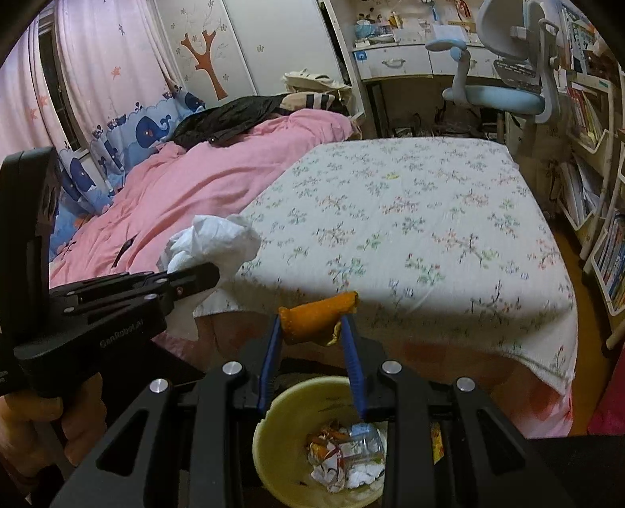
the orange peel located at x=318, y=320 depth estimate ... 12 cm
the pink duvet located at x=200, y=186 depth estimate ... 47 cm
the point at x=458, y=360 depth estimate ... 25 cm
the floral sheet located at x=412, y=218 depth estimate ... 30 cm
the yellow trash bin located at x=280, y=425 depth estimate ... 33 cm
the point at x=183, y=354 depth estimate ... 32 cm
